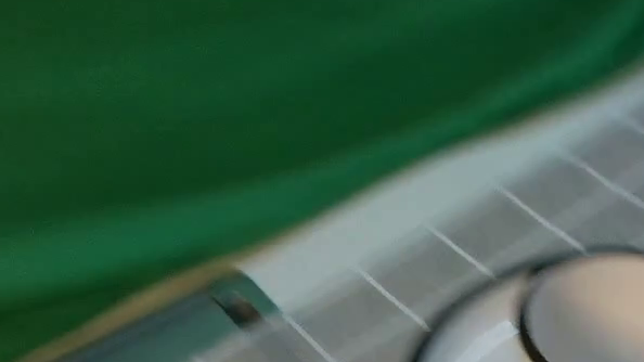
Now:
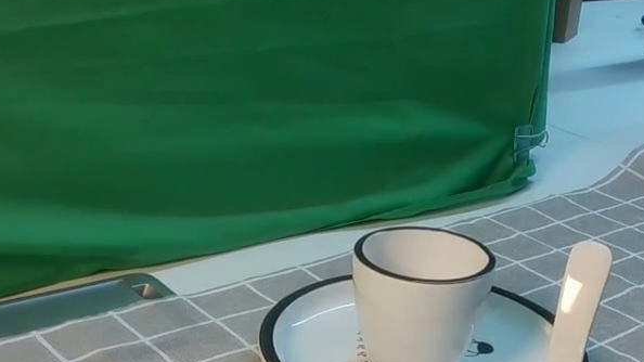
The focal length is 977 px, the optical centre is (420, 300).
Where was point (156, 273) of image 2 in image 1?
[248, 266]
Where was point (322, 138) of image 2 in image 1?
[447, 34]
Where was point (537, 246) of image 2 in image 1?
out of view
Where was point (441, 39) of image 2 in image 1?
out of view
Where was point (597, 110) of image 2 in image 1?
out of view
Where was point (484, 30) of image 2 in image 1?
out of view
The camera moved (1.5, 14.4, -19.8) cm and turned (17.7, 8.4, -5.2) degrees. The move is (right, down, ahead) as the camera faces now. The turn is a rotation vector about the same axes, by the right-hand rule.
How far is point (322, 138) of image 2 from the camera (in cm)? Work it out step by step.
Same point in image 1: (447, 34)
Lens distortion: small
Corrected for the turn = (447, 34) rotated by (-17.7, -8.4, 5.2) degrees = (314, 339)
Disparity in y = 339 - 138 = 201 px
Pixels from centre = 339 - 300 = 39 px
Depth = (focal length * move down - pixels from centre * move ahead) / disparity = (977 * 14.4 - 39 * (-19.8)) / 201 = (14068.8 - (-772.2)) / 201 = 14841 / 201 = 73.8 cm
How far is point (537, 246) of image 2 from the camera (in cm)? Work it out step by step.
Same point in image 1: out of view, so can't triangulate
Estimated depth ~ 77.2 cm
